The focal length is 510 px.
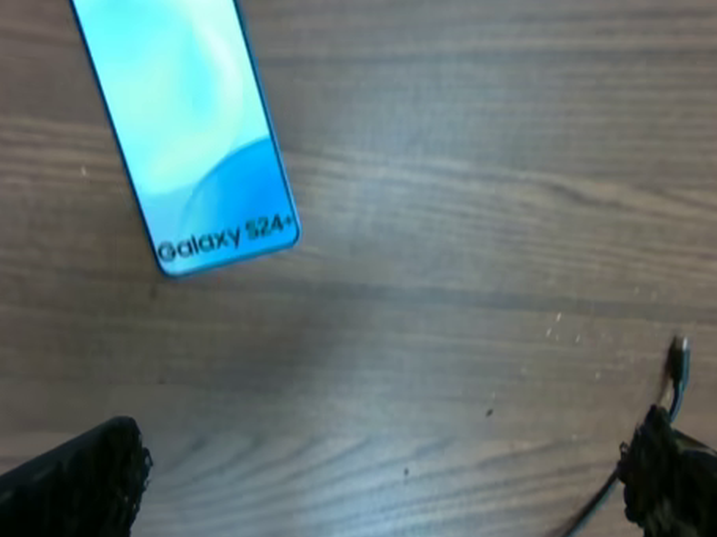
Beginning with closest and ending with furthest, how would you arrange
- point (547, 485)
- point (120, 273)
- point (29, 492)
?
1. point (29, 492)
2. point (120, 273)
3. point (547, 485)

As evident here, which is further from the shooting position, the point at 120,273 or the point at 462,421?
the point at 462,421

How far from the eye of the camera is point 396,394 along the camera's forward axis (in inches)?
11.71

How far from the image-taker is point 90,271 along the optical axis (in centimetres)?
27.1

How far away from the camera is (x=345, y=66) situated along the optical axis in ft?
0.881

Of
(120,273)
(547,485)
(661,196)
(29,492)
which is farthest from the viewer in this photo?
(547,485)

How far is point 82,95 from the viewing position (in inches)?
10.18

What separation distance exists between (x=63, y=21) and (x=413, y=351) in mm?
244

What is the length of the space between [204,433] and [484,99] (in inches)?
9.48

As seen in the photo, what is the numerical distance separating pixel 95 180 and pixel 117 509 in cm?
21.4

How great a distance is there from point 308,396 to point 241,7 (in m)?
0.208

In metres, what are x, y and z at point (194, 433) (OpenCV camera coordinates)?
(-0.090, 0.091, 0.289)

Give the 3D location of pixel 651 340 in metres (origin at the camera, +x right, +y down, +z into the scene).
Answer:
(0.185, 0.046, 0.310)

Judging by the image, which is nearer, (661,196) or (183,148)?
(183,148)

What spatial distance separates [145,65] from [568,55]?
0.222 metres

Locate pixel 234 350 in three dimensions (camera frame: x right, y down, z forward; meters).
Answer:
(-0.067, 0.045, 0.284)

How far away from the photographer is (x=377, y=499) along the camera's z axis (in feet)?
1.003

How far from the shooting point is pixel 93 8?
24.6 centimetres

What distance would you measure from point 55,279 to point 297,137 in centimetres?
14.2

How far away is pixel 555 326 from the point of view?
30.2 cm

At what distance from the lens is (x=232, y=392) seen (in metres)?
0.288

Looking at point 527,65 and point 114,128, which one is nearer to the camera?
point 114,128

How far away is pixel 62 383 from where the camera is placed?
10.93 inches
